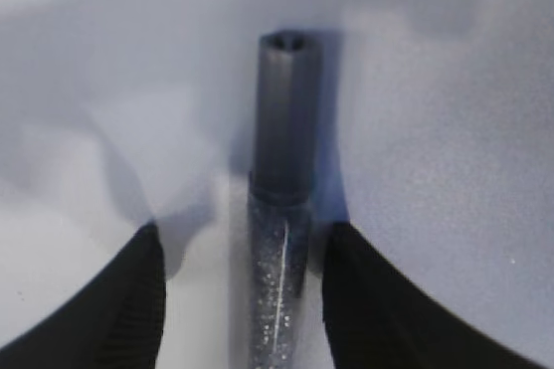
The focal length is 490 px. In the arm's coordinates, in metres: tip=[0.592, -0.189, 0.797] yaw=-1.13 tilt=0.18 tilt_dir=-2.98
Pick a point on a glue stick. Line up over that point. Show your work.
Glue stick: pixel (279, 246)
Going straight down, the gripper lands at: (241, 238)
Offset right in the picture ~ 0.009 m
Offset up in the picture ~ 0.009 m
Picture right, in the arm's axes = (cos(yaw), sin(yaw)) = (cos(-1.13), sin(-1.13)) = (0.427, -0.904)
Picture up, in the arm's axes = (-sin(yaw), cos(yaw)) = (0.904, 0.427)
Move = offset right * picture right + offset up * picture up = 0.009 * (0.427, -0.904) + 0.009 * (0.904, 0.427) = (0.012, -0.004) m
Goal = tip + move = (0.592, -0.189) + (0.012, -0.004) = (0.604, -0.193) m
Distance to move = sqrt(0.012**2 + (-0.004)**2) = 0.013 m
Lined up before moving (within 0.02 m)? 0.013 < 0.02, so yes
